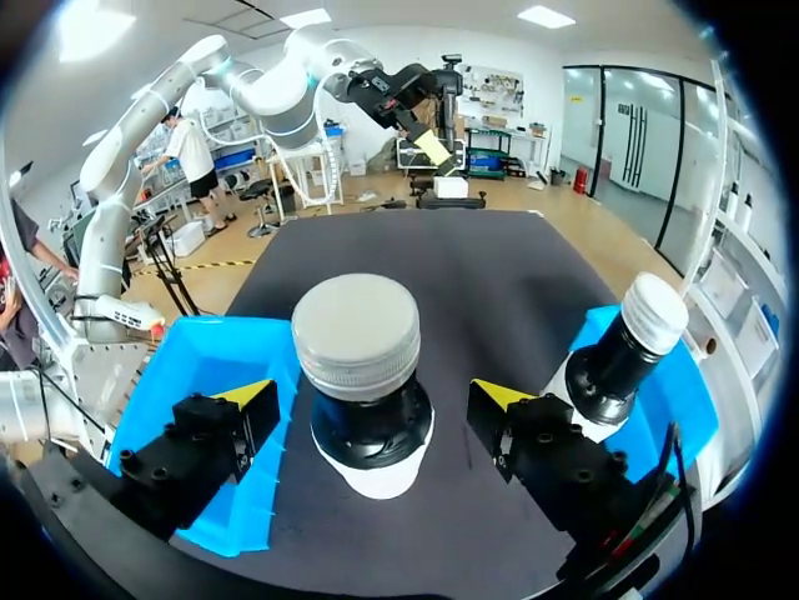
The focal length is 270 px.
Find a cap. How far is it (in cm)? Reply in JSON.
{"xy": [356, 334], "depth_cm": 7.3}
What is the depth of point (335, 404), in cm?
8.0
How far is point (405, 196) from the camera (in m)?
2.856
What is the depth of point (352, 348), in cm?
6.9
